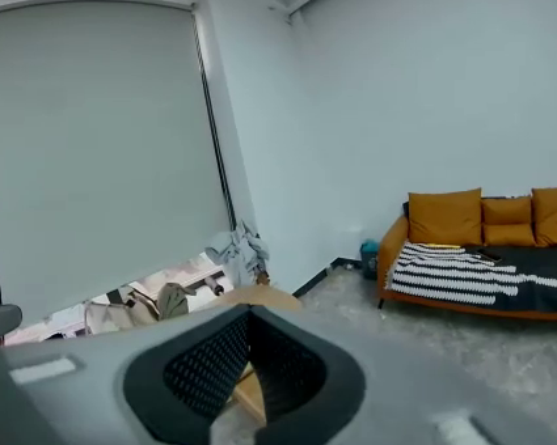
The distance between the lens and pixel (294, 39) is 153.5 cm.
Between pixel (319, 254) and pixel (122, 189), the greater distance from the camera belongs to pixel (319, 254).
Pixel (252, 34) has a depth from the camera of 117.9 cm.
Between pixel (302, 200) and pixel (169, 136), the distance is 108.4 cm.
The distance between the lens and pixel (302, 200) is 160.3 cm.
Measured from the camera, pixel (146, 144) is 95.3 cm away.
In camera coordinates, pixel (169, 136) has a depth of 105.5 cm.
